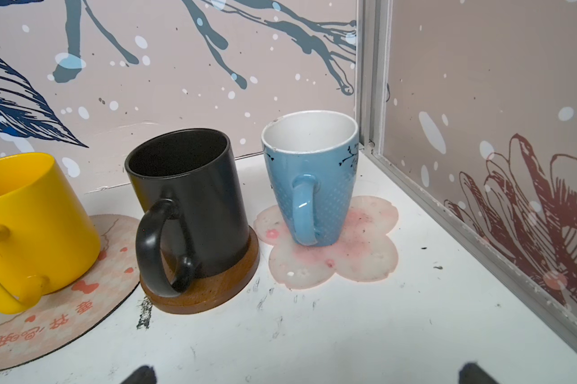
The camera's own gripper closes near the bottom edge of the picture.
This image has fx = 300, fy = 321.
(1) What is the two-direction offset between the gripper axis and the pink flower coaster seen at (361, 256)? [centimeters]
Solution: Go 5.3 cm to the right and 8.1 cm down.
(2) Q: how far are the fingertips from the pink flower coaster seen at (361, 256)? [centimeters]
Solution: Around 19.8 cm, I'd say.
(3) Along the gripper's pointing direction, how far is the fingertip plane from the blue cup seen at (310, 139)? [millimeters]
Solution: 224 mm from the fingertips.
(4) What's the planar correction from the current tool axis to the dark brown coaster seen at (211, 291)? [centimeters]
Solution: The alignment correction needed for the dark brown coaster seen at (211, 291) in the gripper's own frame is 7.8 cm to the left and 8.7 cm down.
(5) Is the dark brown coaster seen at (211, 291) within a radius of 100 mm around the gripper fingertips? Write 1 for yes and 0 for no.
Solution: 0
